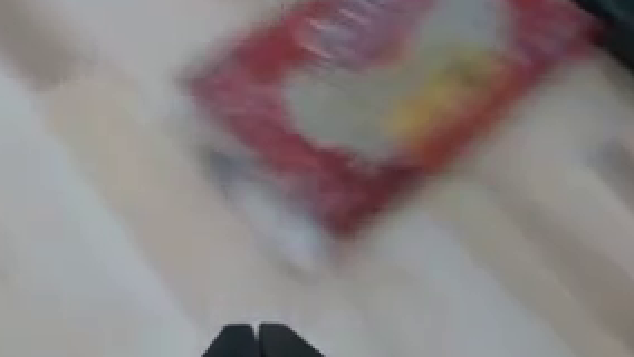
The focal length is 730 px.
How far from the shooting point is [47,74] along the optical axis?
34.2 cm

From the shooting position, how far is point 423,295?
307 millimetres

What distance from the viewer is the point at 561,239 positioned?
1.059ft

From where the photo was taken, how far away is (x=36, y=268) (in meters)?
0.295

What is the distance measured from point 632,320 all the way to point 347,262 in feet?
0.368

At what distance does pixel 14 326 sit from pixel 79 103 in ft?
0.368

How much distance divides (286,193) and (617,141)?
0.148 meters

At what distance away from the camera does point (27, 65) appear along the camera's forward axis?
1.129ft

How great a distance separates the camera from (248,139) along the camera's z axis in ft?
1.068

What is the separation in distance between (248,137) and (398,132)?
0.215 feet

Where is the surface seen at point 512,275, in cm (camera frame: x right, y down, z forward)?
(7.8, 4.1, 31.4)

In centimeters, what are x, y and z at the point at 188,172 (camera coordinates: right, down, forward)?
(-5.8, -0.3, 31.9)

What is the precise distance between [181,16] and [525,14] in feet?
0.533

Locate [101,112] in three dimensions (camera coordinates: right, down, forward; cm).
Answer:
(-10.2, -3.2, 33.4)

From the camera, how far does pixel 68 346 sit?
11.00 inches

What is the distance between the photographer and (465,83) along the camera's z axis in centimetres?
34.5

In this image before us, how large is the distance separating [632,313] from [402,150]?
0.363 feet

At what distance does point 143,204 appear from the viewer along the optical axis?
1.021 ft
